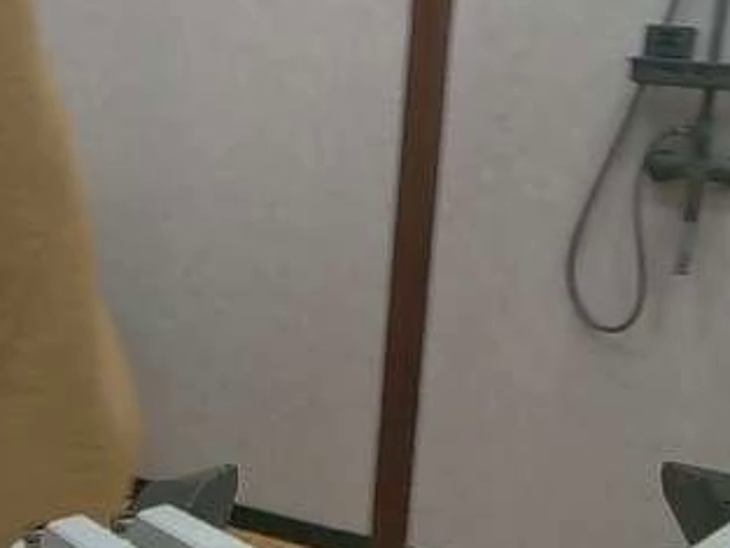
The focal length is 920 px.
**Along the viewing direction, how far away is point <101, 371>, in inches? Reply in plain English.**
In this image, the depth of point <101, 371> is roughly 14.9 inches.

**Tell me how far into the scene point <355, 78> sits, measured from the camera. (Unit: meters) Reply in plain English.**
The camera is separated from point <355, 78> by 1.897 meters.

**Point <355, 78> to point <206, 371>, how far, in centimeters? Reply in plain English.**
From point <355, 78> to point <206, 371> it is 75.3 centimeters.

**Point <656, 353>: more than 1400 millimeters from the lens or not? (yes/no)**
yes

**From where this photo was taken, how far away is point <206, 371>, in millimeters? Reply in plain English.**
Point <206, 371> lies at roughly 2132 millimeters from the camera.

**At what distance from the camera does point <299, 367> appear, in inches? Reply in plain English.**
Looking through the camera, point <299, 367> is about 80.2 inches away.

